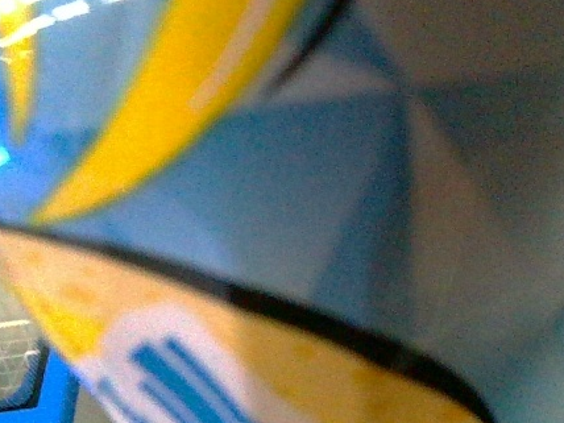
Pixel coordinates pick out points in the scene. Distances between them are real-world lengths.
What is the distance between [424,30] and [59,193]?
0.202 feet

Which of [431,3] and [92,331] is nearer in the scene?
[431,3]

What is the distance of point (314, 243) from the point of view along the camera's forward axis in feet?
0.247

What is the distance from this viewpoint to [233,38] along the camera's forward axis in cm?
7.1

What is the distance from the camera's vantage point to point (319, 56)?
7.0cm

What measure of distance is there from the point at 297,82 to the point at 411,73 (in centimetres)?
1.5

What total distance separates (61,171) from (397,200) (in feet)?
0.175

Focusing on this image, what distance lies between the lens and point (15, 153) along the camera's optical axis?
9.1cm

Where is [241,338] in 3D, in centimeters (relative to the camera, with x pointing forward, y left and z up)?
(8.0, 0.6, -1.9)

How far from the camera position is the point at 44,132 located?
86 mm

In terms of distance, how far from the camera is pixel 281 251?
7.6 centimetres

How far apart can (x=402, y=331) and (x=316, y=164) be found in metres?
0.030

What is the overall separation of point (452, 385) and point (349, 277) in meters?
0.027

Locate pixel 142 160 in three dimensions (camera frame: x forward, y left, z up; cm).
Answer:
(7.9, 2.0, 0.8)

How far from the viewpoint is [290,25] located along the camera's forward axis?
70 millimetres

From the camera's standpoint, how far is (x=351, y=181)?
7.3 cm

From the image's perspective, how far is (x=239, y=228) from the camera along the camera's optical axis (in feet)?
0.251

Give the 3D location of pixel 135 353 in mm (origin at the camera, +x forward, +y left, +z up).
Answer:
(89, 25, -24)
